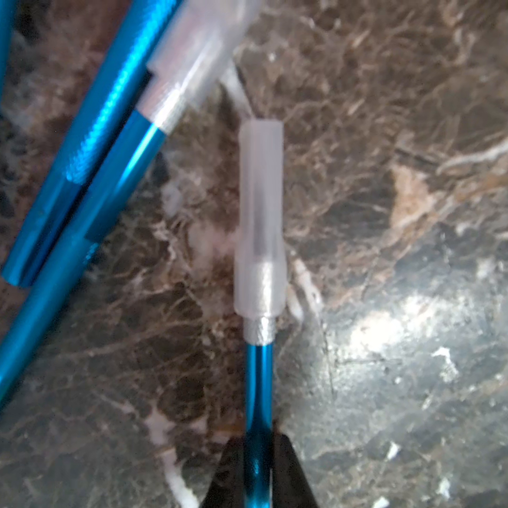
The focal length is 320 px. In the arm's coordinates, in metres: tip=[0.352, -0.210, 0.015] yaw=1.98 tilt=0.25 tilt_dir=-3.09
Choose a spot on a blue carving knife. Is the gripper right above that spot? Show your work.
Blue carving knife: pixel (259, 385)
Where the gripper would land: (257, 452)
Offset right in the picture ≈ 0.000 m
Offset up in the picture ≈ 0.025 m
Picture right, in the arm's axes = (cos(yaw), sin(yaw)) = (cos(1.98), sin(1.98)) = (-0.398, 0.917)
Picture up, in the arm's axes = (-sin(yaw), cos(yaw)) = (-0.917, -0.398)
Move = offset right × picture right + offset up × picture up = 0.000 × (-0.398, 0.917) + 0.025 × (-0.917, -0.398) = (-0.023, -0.010) m
New position = tip + move = (0.352, -0.210) + (-0.023, -0.010) = (0.329, -0.220) m
Distance to move = √((-0.023)² + (-0.010)²) = 0.025 m
Lined up (within 0.02 m)? 0.025 ≥ 0.02, so no
